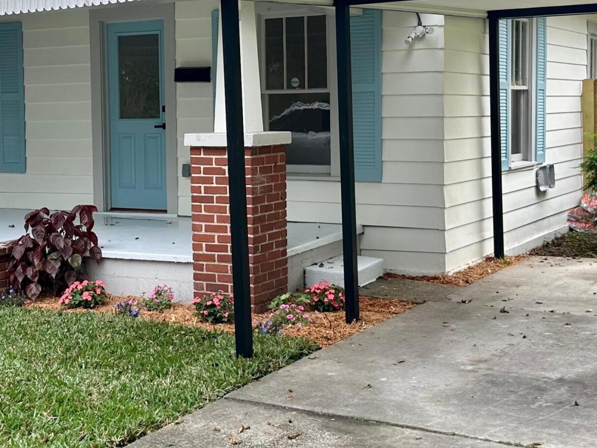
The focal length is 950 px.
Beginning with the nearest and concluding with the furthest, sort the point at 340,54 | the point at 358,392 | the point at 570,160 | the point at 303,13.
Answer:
1. the point at 358,392
2. the point at 340,54
3. the point at 303,13
4. the point at 570,160

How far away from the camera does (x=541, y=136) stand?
423 inches

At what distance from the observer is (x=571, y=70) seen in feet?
39.4

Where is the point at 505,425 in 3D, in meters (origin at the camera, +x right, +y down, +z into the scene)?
(0.99, 0.96, 4.68)

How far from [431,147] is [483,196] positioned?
136 cm

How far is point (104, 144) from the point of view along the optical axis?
31.5 ft

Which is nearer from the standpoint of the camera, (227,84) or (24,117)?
(227,84)

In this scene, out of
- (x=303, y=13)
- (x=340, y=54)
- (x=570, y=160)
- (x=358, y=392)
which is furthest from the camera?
(x=570, y=160)

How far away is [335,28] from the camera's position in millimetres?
8032

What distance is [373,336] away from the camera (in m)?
6.46

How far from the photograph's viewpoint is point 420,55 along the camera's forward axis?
8.21m

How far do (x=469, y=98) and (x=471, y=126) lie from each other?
266mm

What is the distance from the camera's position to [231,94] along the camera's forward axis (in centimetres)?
587

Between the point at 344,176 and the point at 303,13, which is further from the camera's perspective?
the point at 303,13

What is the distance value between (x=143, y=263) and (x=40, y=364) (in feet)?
6.40

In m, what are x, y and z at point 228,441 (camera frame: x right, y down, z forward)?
(-0.33, 1.01, 4.49)

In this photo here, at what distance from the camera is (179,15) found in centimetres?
902

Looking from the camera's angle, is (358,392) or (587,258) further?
(587,258)

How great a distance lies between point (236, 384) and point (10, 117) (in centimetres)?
571

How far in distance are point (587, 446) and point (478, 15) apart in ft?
17.9

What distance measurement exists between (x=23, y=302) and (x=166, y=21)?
3.16 meters

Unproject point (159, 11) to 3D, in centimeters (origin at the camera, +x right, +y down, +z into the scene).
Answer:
(-137, -210, 912)

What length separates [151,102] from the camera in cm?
940
